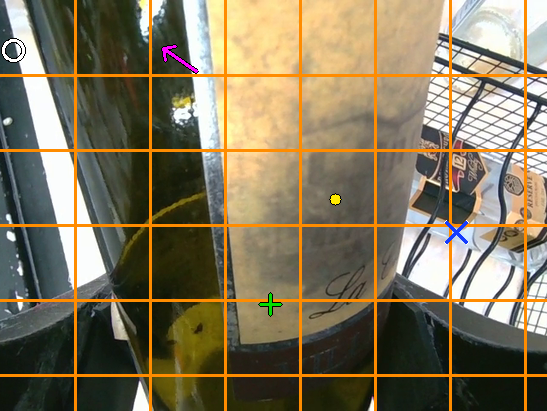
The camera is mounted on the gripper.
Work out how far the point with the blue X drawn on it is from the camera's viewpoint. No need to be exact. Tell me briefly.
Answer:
0.31m.
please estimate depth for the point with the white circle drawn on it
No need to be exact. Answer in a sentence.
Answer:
It's about 0.37m away.
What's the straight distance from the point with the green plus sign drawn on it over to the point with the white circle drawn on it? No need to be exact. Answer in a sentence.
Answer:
That's roughly 0.45m.
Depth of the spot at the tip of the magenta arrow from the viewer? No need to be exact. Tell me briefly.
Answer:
Maybe 0.05m.
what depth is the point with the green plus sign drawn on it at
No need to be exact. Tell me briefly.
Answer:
About 0.07m.
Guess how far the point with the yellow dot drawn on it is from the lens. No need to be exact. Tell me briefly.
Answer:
0.06m, roughly.
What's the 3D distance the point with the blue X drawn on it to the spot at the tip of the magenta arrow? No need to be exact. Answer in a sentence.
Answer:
The distance is about 0.31m.
